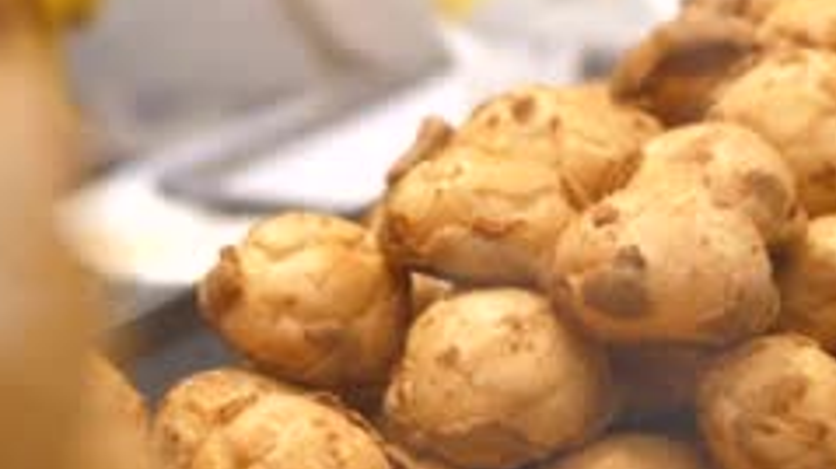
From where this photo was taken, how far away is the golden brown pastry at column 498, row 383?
0.842 m.
